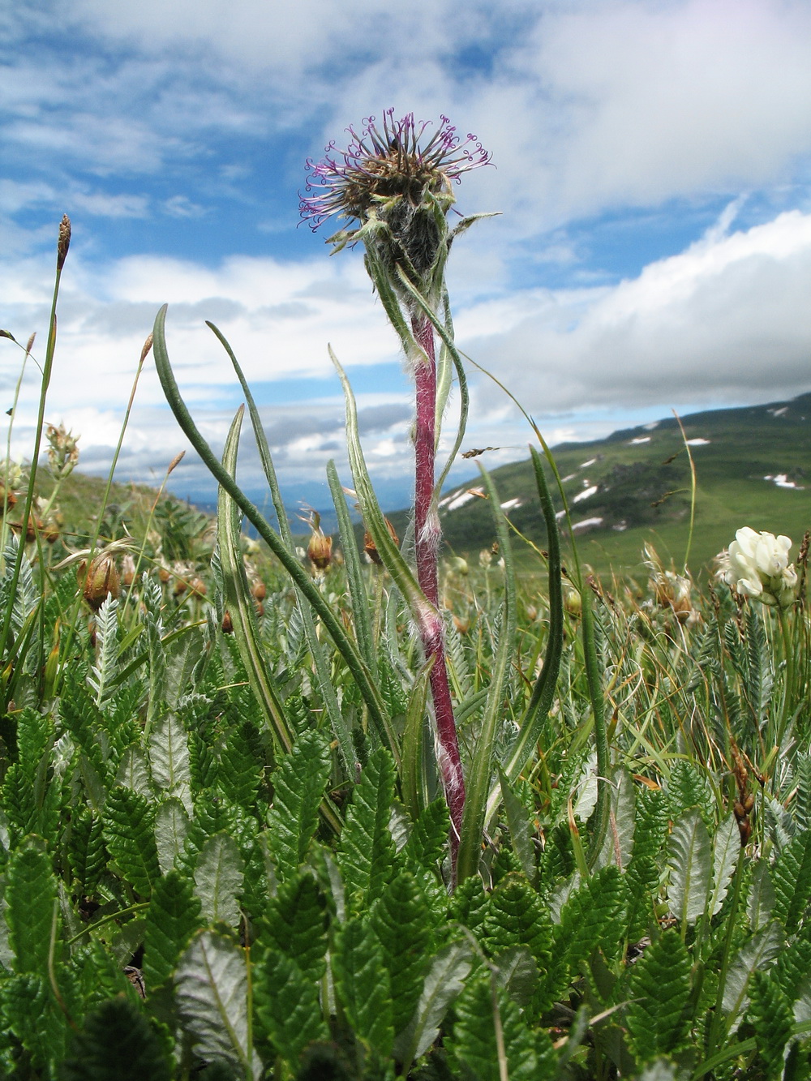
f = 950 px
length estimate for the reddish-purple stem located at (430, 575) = 0.10 metres
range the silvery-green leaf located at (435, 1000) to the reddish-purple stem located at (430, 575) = 0.07 metres
